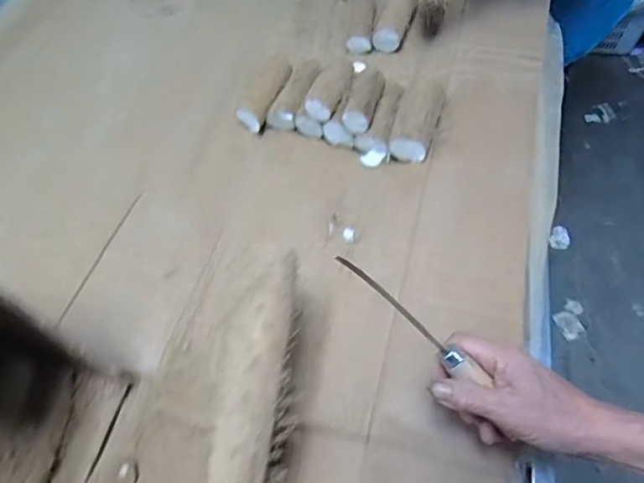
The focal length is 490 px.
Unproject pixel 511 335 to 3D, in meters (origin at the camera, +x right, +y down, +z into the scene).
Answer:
(0.191, 0.095, 0.497)

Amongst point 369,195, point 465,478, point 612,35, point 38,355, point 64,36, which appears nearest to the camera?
point 465,478

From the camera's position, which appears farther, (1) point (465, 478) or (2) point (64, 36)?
(2) point (64, 36)

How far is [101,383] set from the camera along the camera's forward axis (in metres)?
0.519

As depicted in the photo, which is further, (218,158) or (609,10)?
(609,10)

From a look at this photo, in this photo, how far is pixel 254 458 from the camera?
339 millimetres

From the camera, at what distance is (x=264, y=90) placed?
70.3cm

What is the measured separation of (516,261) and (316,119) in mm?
317

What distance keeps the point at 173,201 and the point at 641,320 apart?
1288mm

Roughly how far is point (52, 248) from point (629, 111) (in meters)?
1.820

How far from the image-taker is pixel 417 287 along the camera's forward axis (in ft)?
1.768

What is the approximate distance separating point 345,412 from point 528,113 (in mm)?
459

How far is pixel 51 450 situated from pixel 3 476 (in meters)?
0.042

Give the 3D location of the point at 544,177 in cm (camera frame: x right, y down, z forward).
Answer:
(27.4, -7.9, 60.3)

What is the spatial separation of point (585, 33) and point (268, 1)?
62.2cm

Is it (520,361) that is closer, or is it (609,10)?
(520,361)

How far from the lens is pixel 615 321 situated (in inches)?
52.19

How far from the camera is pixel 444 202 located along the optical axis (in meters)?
0.597

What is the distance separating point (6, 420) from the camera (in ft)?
1.547

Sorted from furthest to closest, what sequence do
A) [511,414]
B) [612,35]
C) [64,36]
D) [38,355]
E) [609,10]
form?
[612,35] > [609,10] > [64,36] > [38,355] > [511,414]

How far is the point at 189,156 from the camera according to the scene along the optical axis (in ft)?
2.305

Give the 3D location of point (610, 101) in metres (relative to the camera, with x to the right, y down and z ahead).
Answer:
(0.996, -0.486, 1.697)

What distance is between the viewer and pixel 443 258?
0.556 meters
